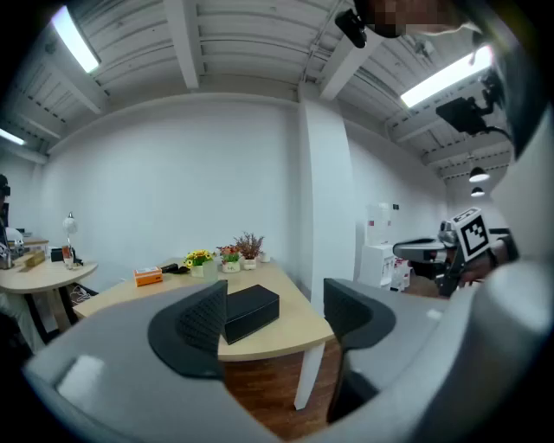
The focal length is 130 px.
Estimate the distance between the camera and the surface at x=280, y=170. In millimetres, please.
1344 mm.

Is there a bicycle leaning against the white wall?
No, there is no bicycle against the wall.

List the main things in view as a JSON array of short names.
["gripper fingers", "wooden-topped table", "black box", "orange box", "potted flowers", "round table", "white pillar", "ceiling lights", "black-and-white square marker"]

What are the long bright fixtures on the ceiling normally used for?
They are normally used to light up the room.

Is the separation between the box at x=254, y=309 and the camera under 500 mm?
Yes.

